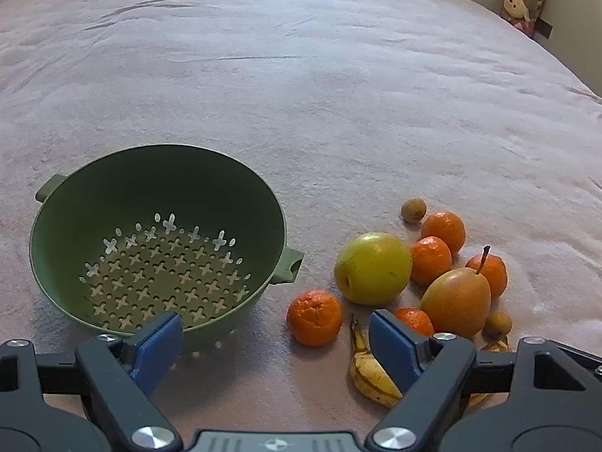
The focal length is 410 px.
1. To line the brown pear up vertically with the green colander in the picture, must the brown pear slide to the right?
no
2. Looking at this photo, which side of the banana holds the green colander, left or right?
left
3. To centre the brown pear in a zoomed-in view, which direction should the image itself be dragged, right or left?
left
